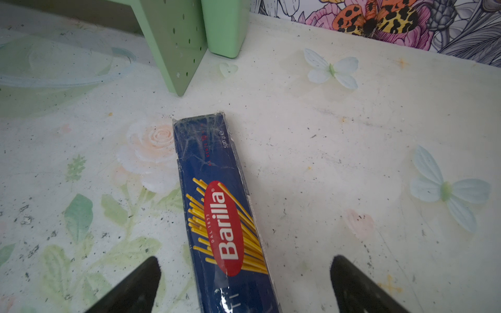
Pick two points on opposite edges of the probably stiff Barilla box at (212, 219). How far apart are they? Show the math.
True size ≈ 6.7 cm
Edge pixels: (186, 224), (252, 212)
Size in the image = √((252 - 186)² + (224 - 212)²) = 67 px
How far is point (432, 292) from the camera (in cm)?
19.3
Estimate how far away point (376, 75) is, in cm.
32.0
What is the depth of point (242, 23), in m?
0.279
